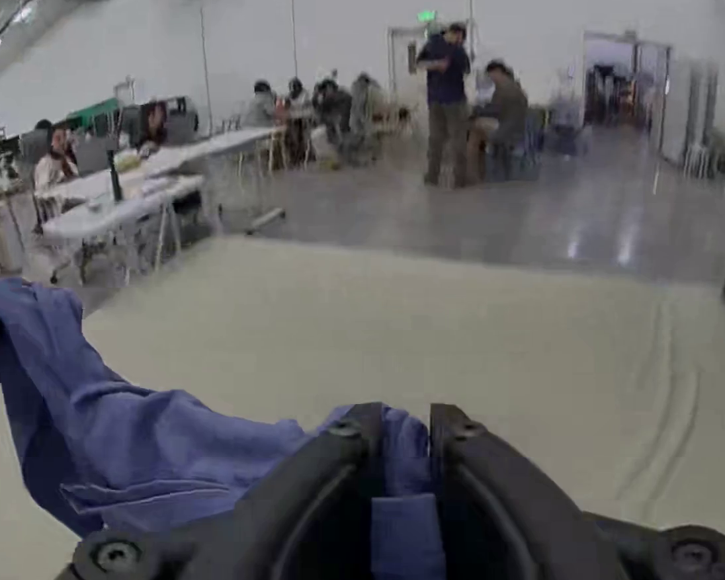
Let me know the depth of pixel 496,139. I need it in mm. 3449
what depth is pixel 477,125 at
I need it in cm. 344.1
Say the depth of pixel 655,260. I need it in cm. 216.6
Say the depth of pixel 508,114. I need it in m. 3.318
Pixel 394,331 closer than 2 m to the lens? yes
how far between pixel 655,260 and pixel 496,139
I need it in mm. 2024
